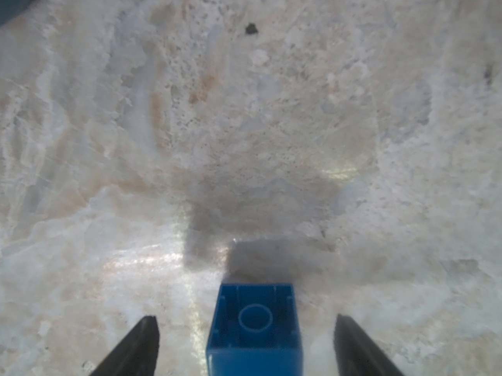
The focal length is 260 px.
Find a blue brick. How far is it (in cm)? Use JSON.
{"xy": [254, 345], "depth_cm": 8.6}
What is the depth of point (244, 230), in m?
0.107
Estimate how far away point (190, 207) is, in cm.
10.6
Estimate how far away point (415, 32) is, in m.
0.083
